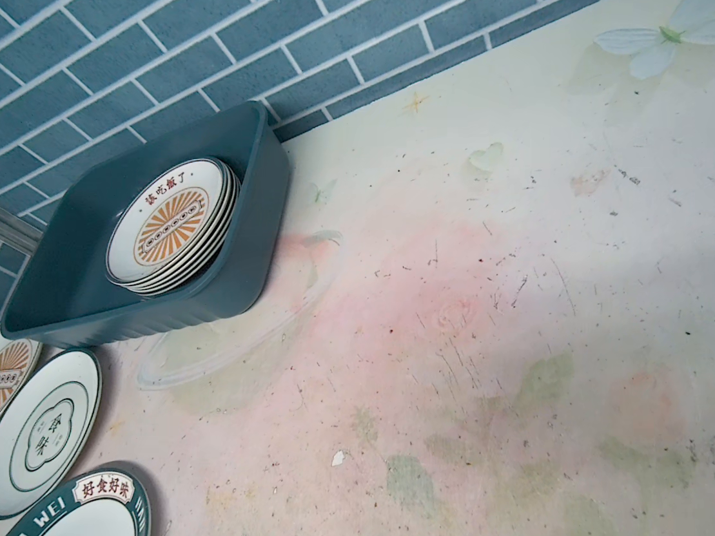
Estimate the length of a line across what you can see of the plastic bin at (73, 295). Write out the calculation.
Actual size: about 35.6 cm
Opposite edges: (7, 306), (287, 188)
Apparent size = sqrt((287 - 7)^2 + (306 - 188)^2) = 304 px
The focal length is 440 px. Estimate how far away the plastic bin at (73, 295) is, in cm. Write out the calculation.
Distance from the camera = focal length * actual size / apparent size = 440 * 35.6 / 304 = 51.5 cm
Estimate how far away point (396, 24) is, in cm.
49.0
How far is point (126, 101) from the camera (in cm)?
55.2
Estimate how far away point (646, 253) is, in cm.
31.9
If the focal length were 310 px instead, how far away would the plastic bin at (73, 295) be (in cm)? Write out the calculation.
Distance from the camera = focal length * actual size / apparent size = 310 * 35.6 / 304 = 36.3 cm
